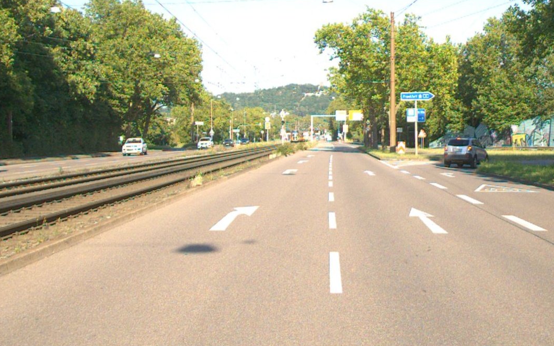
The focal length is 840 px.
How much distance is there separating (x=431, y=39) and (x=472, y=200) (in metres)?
58.5

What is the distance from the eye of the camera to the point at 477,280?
9.06 metres

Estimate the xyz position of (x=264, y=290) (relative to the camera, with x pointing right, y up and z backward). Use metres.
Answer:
(-0.12, -1.13, -8.66)

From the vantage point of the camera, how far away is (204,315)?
293 inches

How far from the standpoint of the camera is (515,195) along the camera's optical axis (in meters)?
22.3

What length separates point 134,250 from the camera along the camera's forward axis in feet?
38.3

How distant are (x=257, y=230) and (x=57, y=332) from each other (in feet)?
23.8

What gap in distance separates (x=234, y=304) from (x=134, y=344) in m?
1.51

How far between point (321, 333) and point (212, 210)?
36.2 ft

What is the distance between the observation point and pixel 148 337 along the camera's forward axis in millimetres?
6656

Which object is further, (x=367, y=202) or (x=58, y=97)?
(x=58, y=97)

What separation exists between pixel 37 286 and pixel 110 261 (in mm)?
1774

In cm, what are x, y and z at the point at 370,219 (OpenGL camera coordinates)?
(178, -83, -1592)

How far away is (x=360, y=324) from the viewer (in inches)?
275

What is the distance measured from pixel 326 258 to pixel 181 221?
16.7 ft

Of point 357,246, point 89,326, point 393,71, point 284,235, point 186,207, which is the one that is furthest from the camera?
point 393,71

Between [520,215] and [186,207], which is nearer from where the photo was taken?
[520,215]

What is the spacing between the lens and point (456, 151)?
157 ft

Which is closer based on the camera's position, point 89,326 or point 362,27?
point 89,326

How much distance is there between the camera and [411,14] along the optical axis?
76095 millimetres

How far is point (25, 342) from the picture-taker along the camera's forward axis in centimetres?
661

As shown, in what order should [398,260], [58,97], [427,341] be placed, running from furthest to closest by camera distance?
1. [58,97]
2. [398,260]
3. [427,341]

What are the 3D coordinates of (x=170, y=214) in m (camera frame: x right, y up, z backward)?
(-2.06, -0.76, -16.84)
